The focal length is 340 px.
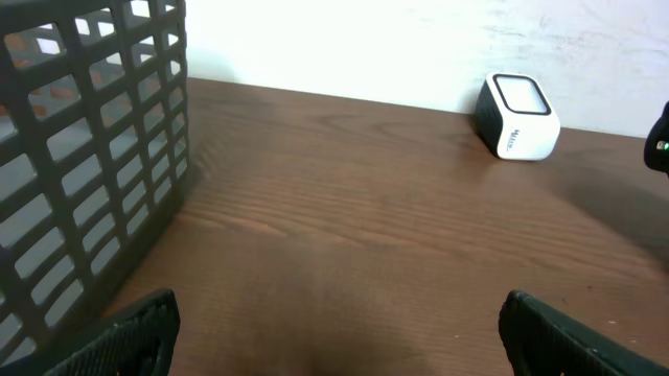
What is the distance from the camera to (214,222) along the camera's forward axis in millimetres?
329

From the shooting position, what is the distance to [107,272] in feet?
0.770

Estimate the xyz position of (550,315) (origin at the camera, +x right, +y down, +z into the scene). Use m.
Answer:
(0.048, 0.029, 0.075)

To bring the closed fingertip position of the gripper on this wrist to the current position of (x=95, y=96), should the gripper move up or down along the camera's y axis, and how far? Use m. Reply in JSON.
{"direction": "up", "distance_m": 0.083}

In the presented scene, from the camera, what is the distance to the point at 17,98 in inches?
5.43

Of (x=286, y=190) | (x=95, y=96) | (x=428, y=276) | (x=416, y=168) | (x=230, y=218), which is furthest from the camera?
(x=416, y=168)

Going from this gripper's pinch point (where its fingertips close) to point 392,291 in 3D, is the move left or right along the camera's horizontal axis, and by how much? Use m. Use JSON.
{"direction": "right", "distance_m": 0.048}

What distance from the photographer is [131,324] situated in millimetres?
78

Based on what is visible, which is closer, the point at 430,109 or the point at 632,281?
the point at 632,281

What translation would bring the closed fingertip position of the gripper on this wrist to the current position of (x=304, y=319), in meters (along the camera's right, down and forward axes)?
(-0.024, 0.066, 0.165)

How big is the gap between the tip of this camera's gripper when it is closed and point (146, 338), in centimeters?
4.8

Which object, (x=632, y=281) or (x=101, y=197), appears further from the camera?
(x=632, y=281)

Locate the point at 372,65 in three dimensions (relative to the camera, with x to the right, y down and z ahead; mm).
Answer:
(60, -207, 569)

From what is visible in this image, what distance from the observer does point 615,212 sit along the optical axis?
41.6 cm

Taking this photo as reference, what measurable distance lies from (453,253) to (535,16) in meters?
0.409

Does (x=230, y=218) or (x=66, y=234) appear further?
(x=230, y=218)

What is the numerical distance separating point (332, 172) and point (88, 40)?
267mm

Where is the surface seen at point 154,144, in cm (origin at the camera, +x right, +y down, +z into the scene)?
(-13.8, -3.3, 25.6)

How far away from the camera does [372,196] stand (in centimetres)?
38.9

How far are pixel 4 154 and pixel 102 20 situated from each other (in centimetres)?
9.2

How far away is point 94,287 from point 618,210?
55.1 cm

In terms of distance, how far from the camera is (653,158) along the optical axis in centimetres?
28.8

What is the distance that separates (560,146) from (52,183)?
0.632m

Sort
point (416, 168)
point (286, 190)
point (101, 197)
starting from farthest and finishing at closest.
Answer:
point (416, 168), point (286, 190), point (101, 197)

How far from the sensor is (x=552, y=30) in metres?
0.514

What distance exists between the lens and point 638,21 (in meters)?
0.497

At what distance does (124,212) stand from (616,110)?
2.419 feet
